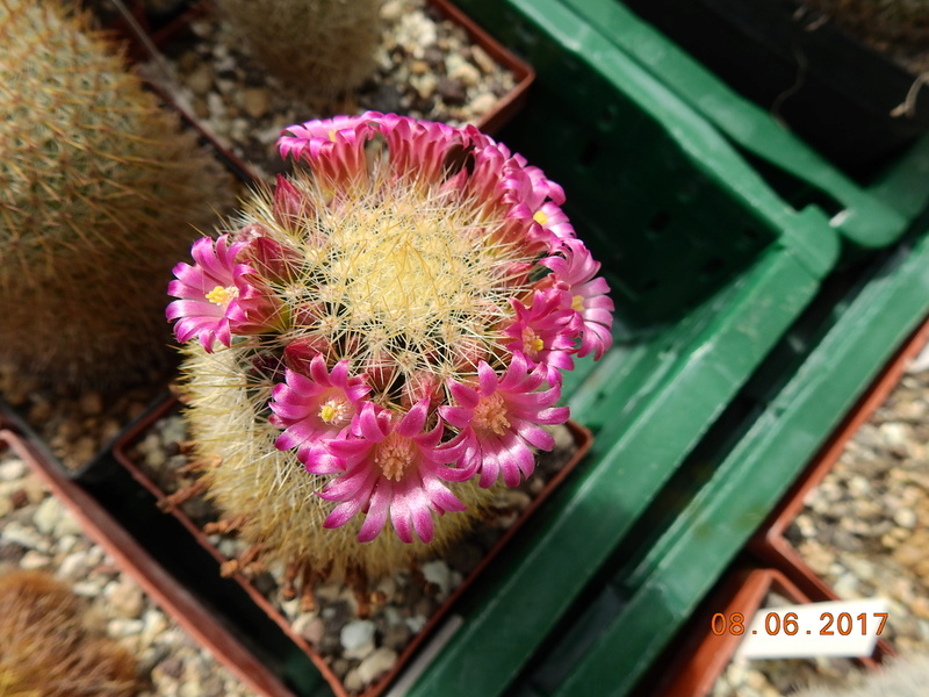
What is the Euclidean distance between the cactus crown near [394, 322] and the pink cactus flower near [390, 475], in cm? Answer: I'd say 2.2 centimetres.
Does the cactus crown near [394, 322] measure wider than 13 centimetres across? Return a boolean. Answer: False
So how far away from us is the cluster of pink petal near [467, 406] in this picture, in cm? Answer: That's 10.2 centimetres.
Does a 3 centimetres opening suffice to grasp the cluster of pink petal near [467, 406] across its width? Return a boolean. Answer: False
